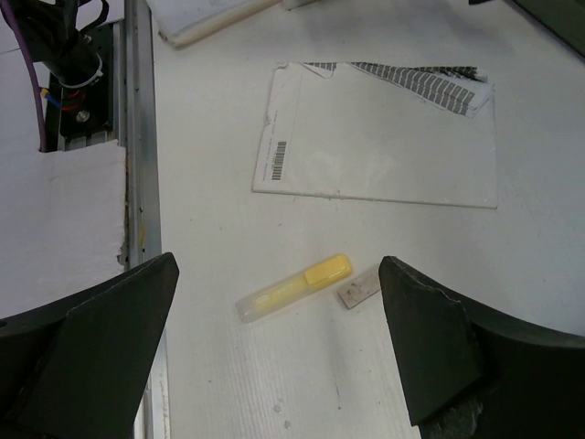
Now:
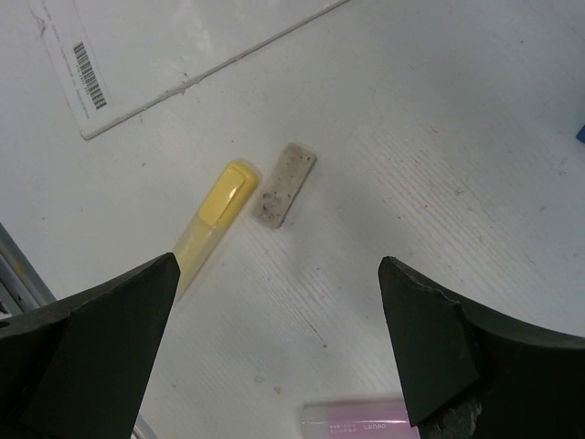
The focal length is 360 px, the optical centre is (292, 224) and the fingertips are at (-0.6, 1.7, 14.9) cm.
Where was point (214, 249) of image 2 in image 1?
[298, 300]
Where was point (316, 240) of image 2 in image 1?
[369, 331]
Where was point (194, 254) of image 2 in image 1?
[285, 296]
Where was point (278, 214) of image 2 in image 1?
[355, 300]
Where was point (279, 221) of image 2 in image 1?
[353, 305]
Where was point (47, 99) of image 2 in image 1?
[243, 157]
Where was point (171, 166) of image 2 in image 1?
[297, 235]
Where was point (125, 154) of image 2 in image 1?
[272, 212]
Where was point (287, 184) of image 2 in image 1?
[370, 285]
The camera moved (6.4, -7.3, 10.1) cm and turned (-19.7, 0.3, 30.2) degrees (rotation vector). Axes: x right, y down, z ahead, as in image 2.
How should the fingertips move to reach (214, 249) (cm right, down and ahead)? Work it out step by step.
Match in image 1: (298, 300)
Lens distortion: small
With the camera's turn undone = (298, 300) rotated by (19.7, -0.3, -30.2) degrees = (301, 168)
Disparity in x = 301 − 214 = 87 px
Pixels from centre = 301 − 292 = 9 px
Depth = (focal length × move right − pixels from centre × move ahead) ÷ disparity = (360 × 6.4 − 9 × 10.1) ÷ 87 = (2304 − 90.9) ÷ 87 = 2213.1 ÷ 87 = 25.4 cm
Right of the camera = (x − centre x) × depth ÷ focal length = (214 − 292) × 25.4 ÷ 360 = -5.5 cm
Down from the camera = (y − centre y) × depth ÷ focal length = (249 − 224) × 25.4 ÷ 360 = 1.8 cm
From the fingertips = (right, down, depth) − fingertips = (-5.5, 1.8, 25.4) − (-0.6, 1.7, 14.9) = (-4.9, 0.1, 10.5) cm
If I closed now, would that point be between the fingertips? no
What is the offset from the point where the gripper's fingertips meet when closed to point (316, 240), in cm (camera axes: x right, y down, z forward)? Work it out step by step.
Match in image 1: (369, 331)
Lens distortion: small
With the camera's turn undone = (369, 331) rotated by (19.7, -0.3, -30.2) degrees = (376, 159)
Disparity in y = 159 − 240 = -81 px
Pixels from centre = 159 − 224 = -65 px
Depth = (focal length × move down − pixels from centre × move ahead) ÷ disparity = (360 × (-7.3) − (-65) × 10.1) ÷ (-81) = (-2628 − (-656.5)) ÷ (-81) = -1971.5 ÷ (-81) = 24.3 cm
Right of the camera = (x − centre x) × depth ÷ focal length = (316 − 292) × 24.3 ÷ 360 = 1.6 cm
Down from the camera = (y − centre y) × depth ÷ focal length = (240 − 224) × 24.3 ÷ 360 = 1.1 cm
From the fingertips = (right, down, depth) − fingertips = (1.6, 1.1, 24.3) − (-0.6, 1.7, 14.9) = (2.2, -0.6, 9.4) cm
If I closed now, would that point be between the fingertips? no
